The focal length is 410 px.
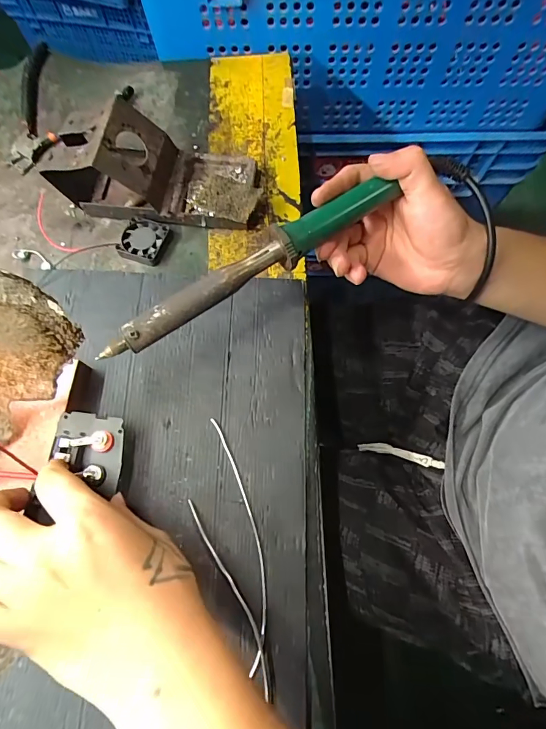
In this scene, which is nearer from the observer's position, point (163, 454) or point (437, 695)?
point (163, 454)

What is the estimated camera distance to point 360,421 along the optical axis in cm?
50.5

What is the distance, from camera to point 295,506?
0.306m

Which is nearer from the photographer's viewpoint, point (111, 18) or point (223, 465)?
point (223, 465)

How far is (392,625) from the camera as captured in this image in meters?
0.397

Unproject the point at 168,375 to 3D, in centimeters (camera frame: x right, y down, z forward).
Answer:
(-8.9, 0.9, 34.2)

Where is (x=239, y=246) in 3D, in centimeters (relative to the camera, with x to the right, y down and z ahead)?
(-3.2, -11.1, 38.3)

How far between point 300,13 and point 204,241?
0.297m

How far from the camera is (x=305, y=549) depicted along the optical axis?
0.975 ft

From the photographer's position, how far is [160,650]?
188 mm

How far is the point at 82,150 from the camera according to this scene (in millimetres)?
330

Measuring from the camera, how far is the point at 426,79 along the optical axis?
52.3 centimetres

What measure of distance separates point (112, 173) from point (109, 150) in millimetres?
20

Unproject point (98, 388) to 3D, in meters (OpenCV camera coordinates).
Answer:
(-0.146, 0.020, 0.338)

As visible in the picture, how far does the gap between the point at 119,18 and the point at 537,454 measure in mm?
1503

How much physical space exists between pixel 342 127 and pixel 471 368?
1.331 feet

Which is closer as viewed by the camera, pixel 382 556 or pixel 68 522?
pixel 68 522

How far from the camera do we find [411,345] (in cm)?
46.8

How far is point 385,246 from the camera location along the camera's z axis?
13.16 inches

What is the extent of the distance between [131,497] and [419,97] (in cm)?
60.1

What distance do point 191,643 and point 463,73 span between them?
659mm

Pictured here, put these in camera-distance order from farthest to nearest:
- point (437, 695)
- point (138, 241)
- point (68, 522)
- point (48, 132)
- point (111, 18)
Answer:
point (111, 18) > point (437, 695) > point (48, 132) > point (138, 241) > point (68, 522)

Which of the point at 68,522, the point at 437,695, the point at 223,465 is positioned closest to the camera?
the point at 68,522
